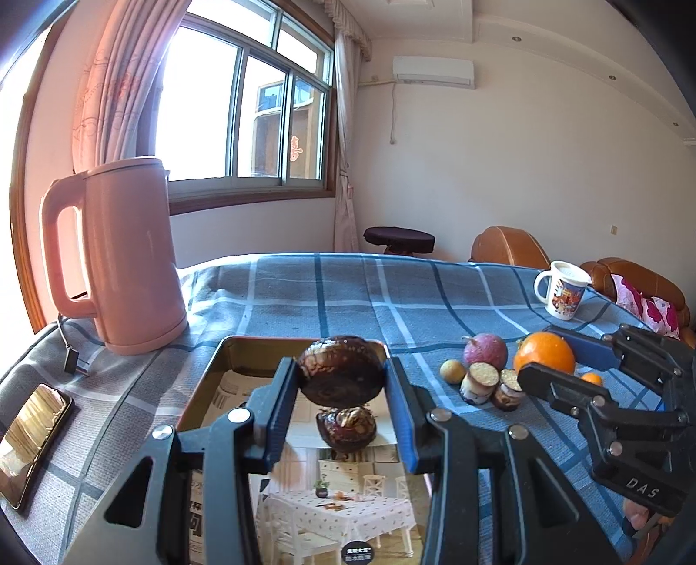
> 0.1 meters: is the pink kettle at column 126, row 257 farther than that from the camera?
[a] Yes [b] No
[a] Yes
> Say the depth of the open tin at column 204, row 382.
[a] 0.18 meters [b] 0.09 meters [c] 0.04 meters
[a] 0.18 meters
> Which has the larger distance to the camera, the surface at column 276, row 89 or the surface at column 390, row 479?
[a] the surface at column 390, row 479 [b] the surface at column 276, row 89
[b] the surface at column 276, row 89
> What is the depth value of the surface at column 542, row 174?
[a] 3.19 meters [b] 1.75 meters [c] 0.96 meters [d] 0.53 meters
[b] 1.75 meters
> Give the 3D distance separating the pink kettle at column 126, row 257 and the surface at column 440, row 258.
[a] 10.67 meters [b] 5.23 meters [c] 2.56 meters
[c] 2.56 meters
